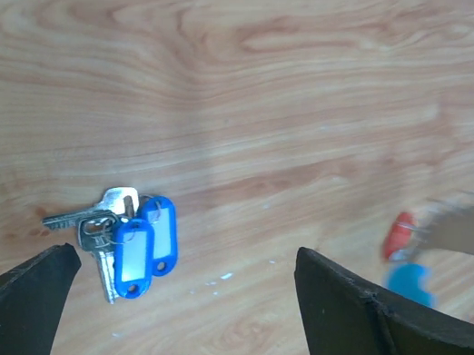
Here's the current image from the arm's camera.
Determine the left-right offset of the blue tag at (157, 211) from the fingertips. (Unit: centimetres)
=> left: 1.5 centimetres
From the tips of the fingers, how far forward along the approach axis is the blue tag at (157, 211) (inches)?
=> 2.4 inches
